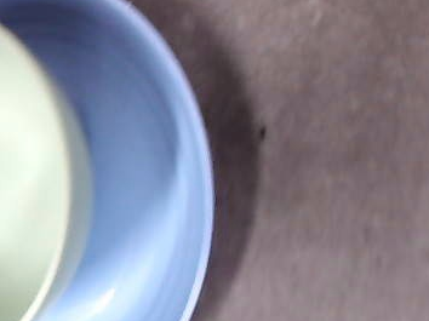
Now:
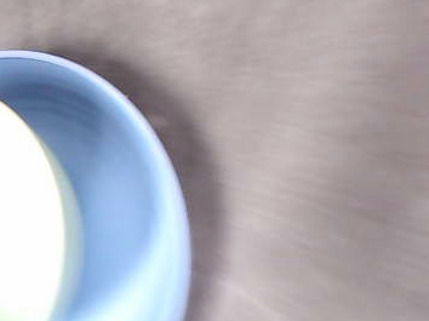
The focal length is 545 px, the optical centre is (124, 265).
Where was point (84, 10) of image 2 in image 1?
out of view
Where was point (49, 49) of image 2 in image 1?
out of view
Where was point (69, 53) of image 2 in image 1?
out of view
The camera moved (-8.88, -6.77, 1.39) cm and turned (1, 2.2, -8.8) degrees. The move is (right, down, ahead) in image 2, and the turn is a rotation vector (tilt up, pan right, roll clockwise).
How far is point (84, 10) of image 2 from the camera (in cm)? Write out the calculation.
Same point in image 1: out of view, so can't triangulate
Estimated depth ≈ 26.8 cm
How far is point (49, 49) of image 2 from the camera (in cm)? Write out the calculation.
Same point in image 1: out of view, so can't triangulate
Estimated depth ≈ 27.7 cm
